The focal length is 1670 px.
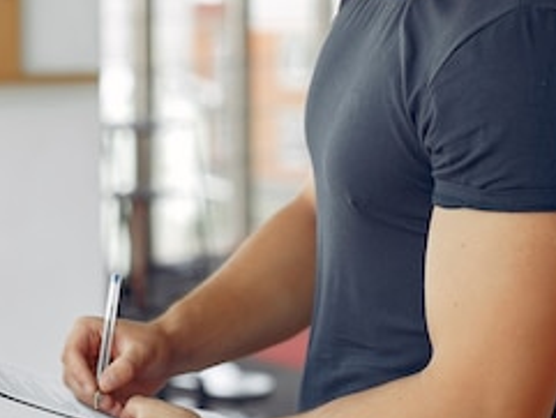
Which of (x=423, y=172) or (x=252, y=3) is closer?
(x=423, y=172)

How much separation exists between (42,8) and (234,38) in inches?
186

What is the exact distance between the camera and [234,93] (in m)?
8.99

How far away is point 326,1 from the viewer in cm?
945

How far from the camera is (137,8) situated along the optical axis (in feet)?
27.6

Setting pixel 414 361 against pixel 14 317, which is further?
pixel 14 317

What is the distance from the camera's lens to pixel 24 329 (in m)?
4.27

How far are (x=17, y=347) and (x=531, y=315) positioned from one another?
3.10 m

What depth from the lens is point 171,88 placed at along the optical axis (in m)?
8.71

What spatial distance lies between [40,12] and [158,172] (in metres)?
4.45

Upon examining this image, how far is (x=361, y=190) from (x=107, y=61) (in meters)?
7.05

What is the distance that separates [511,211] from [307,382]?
0.40 metres

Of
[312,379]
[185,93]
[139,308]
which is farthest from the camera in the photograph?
[185,93]

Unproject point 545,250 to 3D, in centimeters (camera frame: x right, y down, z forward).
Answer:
(21, 3, 130)

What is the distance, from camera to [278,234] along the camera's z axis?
1819 millimetres

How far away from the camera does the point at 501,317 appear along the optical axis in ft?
4.27

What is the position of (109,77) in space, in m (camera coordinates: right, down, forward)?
(-0.86, -0.67, 8.47)

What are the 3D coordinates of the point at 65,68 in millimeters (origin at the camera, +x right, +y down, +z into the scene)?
(-550, -364, 4295)

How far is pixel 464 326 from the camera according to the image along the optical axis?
1316 mm

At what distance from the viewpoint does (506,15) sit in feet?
4.41

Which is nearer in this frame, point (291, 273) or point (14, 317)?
point (291, 273)

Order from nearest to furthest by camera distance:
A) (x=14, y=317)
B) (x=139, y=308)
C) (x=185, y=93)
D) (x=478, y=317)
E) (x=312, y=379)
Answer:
(x=478, y=317) → (x=312, y=379) → (x=14, y=317) → (x=139, y=308) → (x=185, y=93)

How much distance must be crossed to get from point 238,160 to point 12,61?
4948 mm
